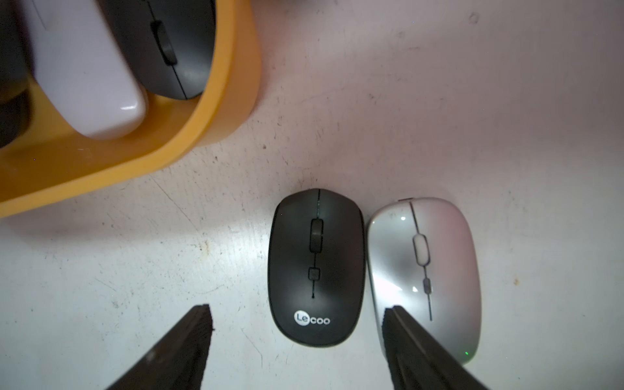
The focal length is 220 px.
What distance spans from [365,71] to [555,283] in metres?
0.17

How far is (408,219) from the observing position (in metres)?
0.12

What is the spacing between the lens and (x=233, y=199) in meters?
0.15

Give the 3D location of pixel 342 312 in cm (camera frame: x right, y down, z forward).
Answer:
(2.3, 6.3, 12.6)

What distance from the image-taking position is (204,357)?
0.308 feet

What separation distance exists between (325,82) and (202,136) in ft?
0.27

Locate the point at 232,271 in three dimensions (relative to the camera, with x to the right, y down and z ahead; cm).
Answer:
(-5.3, 5.4, 16.5)

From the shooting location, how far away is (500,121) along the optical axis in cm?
12.0

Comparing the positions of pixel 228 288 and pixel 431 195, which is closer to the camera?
pixel 431 195

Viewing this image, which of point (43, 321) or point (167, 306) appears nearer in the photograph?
point (167, 306)

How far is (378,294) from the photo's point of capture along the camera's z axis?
129 mm

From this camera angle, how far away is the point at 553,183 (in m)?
0.12

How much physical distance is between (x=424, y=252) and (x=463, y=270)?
0.02 m

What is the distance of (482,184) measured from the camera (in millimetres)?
128

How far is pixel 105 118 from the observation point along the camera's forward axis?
13.1cm

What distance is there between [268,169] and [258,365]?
15.4cm

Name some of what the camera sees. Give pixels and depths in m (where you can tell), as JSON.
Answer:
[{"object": "black mouse", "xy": [316, 263], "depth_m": 0.126}, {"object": "storage box", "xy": [232, 101]}, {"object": "table", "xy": [439, 101], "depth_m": 0.122}]

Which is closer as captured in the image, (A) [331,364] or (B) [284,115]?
(B) [284,115]
